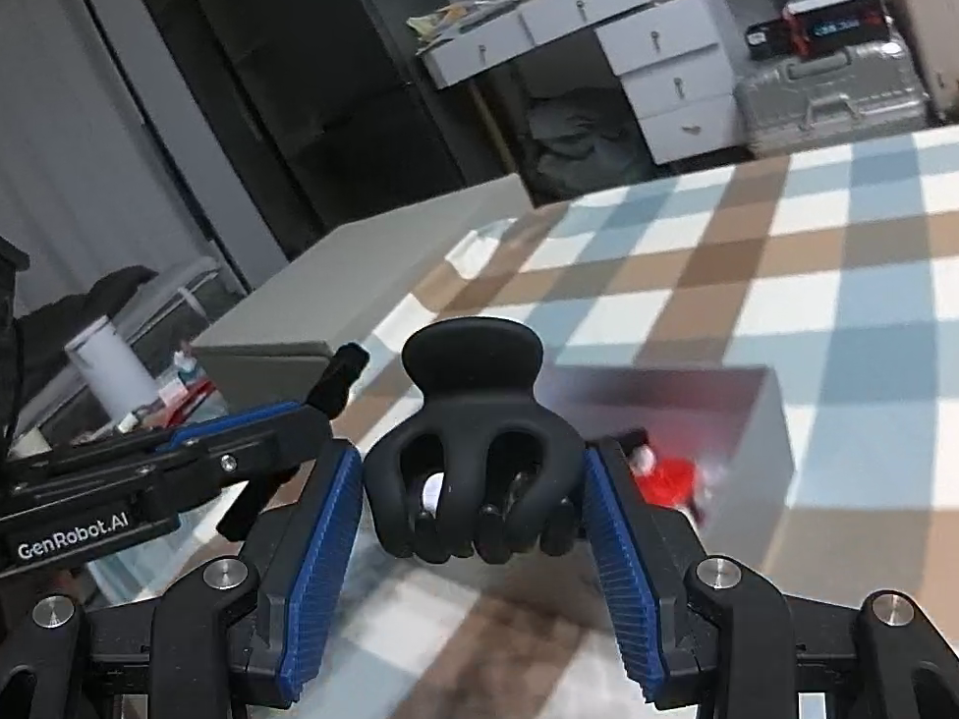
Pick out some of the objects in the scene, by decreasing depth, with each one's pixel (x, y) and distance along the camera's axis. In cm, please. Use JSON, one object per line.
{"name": "silver suitcase", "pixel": [864, 90], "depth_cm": 111.1}
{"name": "red object", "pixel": [671, 482], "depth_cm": 25.5}
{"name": "gray storage box", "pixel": [731, 424], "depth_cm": 23.8}

